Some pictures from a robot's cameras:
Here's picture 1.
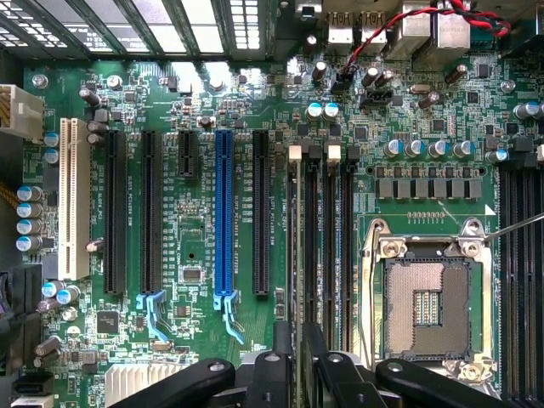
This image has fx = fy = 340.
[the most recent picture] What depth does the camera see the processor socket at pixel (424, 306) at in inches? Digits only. 7.6
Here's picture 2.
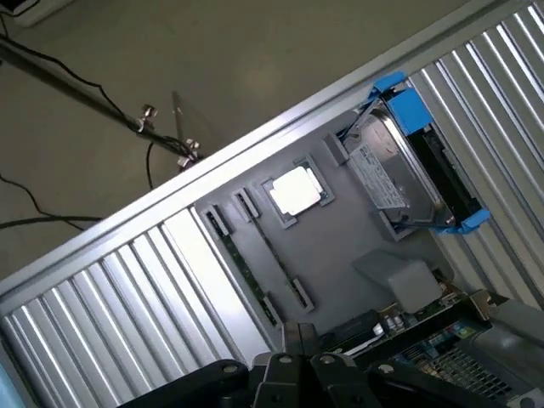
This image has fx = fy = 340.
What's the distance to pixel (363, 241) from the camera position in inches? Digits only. 14.1
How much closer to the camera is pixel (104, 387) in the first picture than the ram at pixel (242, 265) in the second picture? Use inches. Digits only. 6.5
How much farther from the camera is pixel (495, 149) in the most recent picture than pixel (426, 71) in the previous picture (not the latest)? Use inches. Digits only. 6.7
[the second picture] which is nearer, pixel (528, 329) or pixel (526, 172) pixel (528, 329)
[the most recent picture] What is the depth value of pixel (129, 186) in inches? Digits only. 46.9
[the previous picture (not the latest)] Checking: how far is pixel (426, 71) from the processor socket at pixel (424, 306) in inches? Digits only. 5.4
